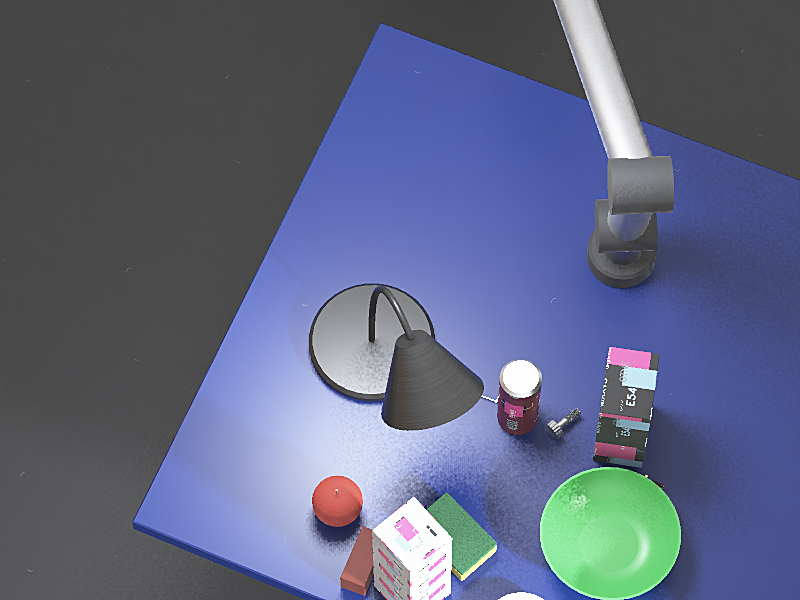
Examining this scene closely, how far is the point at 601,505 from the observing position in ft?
12.51

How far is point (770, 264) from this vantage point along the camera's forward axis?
3.96 metres

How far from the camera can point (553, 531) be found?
3782 mm

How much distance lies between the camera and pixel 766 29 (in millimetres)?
4806

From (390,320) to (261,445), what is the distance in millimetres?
236

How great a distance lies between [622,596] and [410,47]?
844 millimetres

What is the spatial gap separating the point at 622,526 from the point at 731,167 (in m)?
0.54

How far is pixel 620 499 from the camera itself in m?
3.81

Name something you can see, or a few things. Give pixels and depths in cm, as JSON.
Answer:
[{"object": "box", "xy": [412, 555], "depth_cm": 357.5}, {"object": "bolt", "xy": [561, 424], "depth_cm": 384.7}]

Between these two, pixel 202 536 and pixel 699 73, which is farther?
pixel 699 73

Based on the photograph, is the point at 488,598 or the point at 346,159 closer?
the point at 488,598

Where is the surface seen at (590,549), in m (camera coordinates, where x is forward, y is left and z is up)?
(3.791, -0.241, -0.315)

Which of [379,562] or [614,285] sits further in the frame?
[614,285]

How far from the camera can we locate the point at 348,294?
392.3 cm

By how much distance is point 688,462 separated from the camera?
384.3cm

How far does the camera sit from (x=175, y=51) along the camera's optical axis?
4.79 meters

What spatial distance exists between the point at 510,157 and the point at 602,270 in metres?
0.22

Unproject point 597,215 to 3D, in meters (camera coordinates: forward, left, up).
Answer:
(3.855, -0.254, 0.109)
